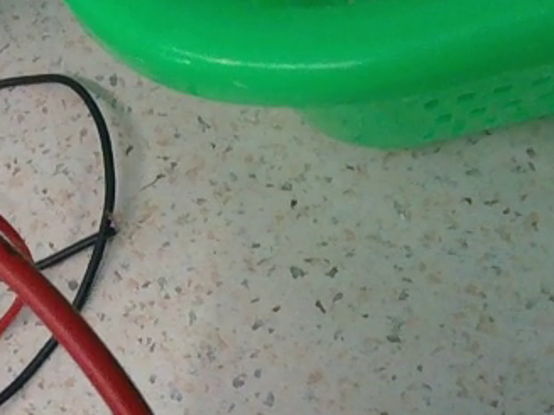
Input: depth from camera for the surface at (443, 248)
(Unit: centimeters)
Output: It's about 18.2 centimeters away.
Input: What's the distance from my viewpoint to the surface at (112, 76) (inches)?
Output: About 9.1 inches from the camera.
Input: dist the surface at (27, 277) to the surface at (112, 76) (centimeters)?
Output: About 17.3 centimeters, straight-line.
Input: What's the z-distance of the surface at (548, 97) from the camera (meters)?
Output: It's roughly 0.159 meters from the lens.
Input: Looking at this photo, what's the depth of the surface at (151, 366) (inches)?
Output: I'd estimate 7.3 inches.
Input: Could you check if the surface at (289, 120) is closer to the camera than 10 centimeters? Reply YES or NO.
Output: NO
